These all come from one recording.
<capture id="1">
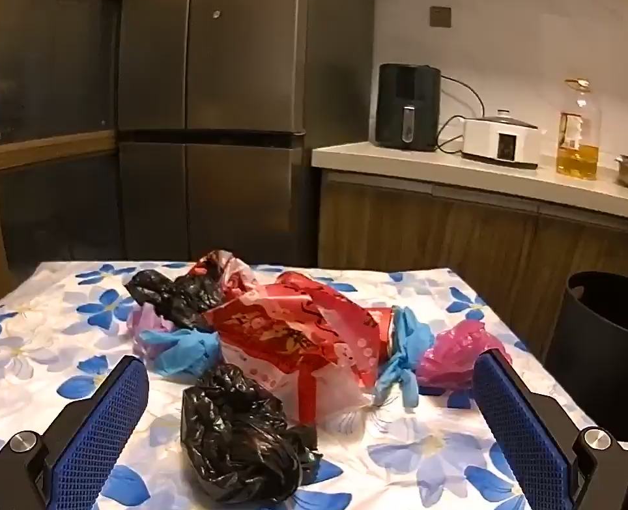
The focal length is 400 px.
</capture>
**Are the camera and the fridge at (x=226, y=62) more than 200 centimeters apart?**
no

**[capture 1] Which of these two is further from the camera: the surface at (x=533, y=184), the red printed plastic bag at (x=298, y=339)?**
Between the surface at (x=533, y=184) and the red printed plastic bag at (x=298, y=339), the object deeper in the scene is the surface at (x=533, y=184).

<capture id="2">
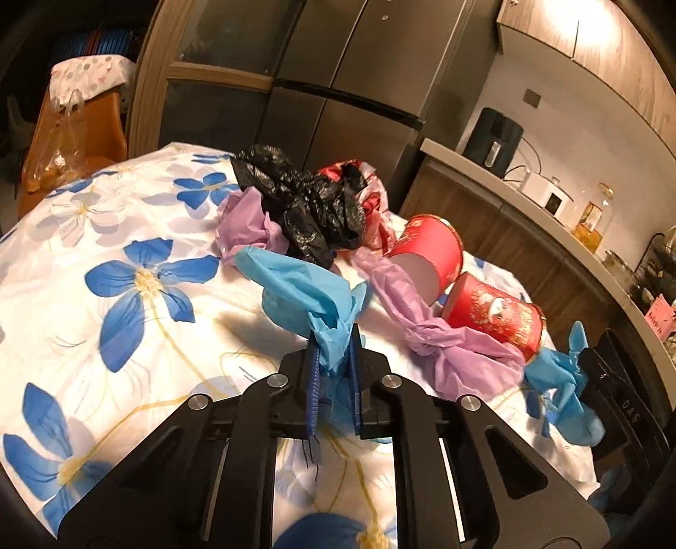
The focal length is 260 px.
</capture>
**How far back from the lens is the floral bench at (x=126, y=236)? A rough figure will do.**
The camera is separated from the floral bench at (x=126, y=236) by 15 centimeters.

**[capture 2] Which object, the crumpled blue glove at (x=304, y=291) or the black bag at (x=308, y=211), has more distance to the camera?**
Depth comparison of the crumpled blue glove at (x=304, y=291) and the black bag at (x=308, y=211): the farther is the black bag.

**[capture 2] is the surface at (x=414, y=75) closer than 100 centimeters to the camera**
yes

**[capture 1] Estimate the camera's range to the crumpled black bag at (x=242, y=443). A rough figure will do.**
Measured from the camera, the crumpled black bag at (x=242, y=443) is 24 centimeters away.

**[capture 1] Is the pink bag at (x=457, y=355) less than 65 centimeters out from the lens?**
yes

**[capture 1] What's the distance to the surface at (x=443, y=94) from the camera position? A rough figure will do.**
From the lens, the surface at (x=443, y=94) is about 140 centimeters away.

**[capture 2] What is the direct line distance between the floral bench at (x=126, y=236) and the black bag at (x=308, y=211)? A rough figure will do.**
A string stretched from the floral bench at (x=126, y=236) to the black bag at (x=308, y=211) would measure 15 centimeters.

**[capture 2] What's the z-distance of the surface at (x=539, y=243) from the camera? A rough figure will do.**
From where the picture was taken, the surface at (x=539, y=243) is about 65 centimeters away.

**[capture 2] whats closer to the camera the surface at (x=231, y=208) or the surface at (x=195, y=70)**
When the surface at (x=231, y=208) and the surface at (x=195, y=70) are compared by distance to the camera, the closer is the surface at (x=231, y=208).

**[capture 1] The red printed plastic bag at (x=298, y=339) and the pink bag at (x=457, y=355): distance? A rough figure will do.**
A straight line from the red printed plastic bag at (x=298, y=339) to the pink bag at (x=457, y=355) would be 15 centimeters long.

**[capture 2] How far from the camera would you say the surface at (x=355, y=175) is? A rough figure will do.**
The photo places the surface at (x=355, y=175) at a depth of 22 centimeters.

